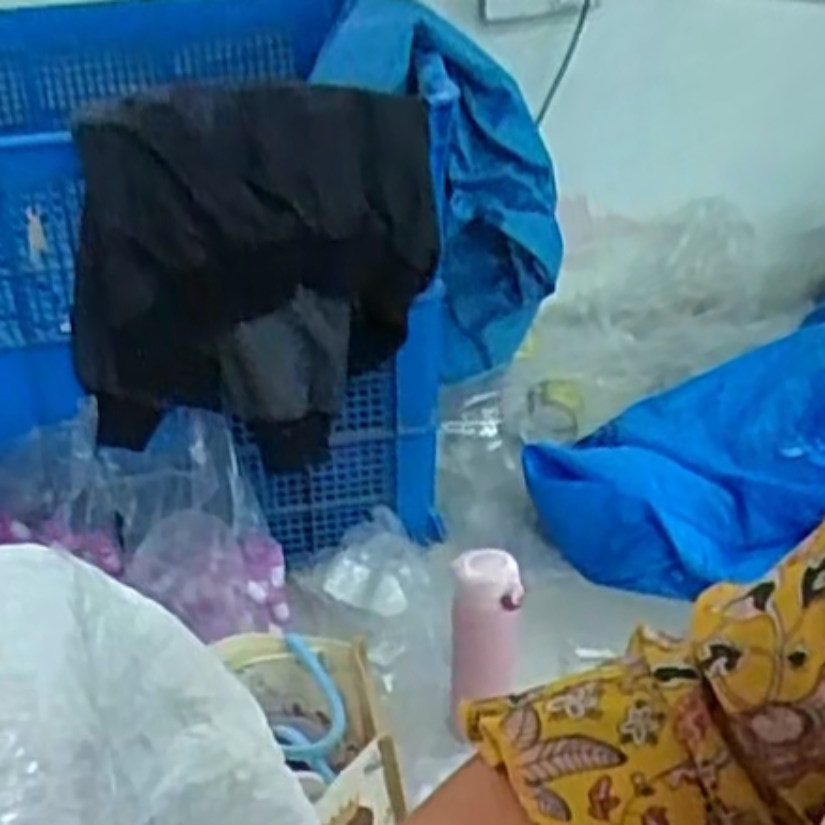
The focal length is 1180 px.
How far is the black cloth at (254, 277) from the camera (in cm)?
120.3
